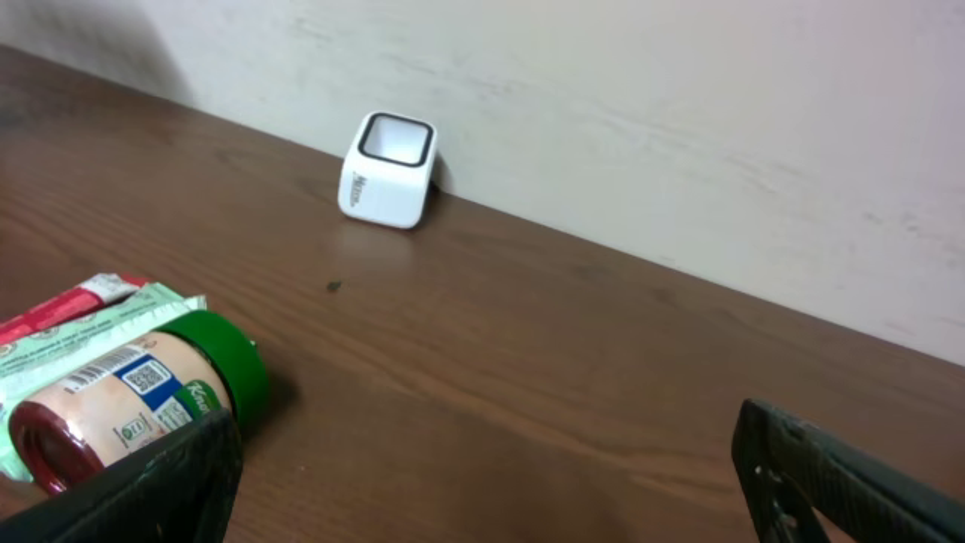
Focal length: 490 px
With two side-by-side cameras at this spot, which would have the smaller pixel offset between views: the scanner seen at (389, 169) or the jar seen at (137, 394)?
the scanner
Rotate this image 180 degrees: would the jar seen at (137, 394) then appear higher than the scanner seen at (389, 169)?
yes
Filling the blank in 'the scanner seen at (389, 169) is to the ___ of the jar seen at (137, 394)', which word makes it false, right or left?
left
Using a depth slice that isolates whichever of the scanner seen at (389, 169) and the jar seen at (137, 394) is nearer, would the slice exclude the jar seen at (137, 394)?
no
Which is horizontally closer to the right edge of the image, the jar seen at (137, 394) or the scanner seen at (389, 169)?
the scanner
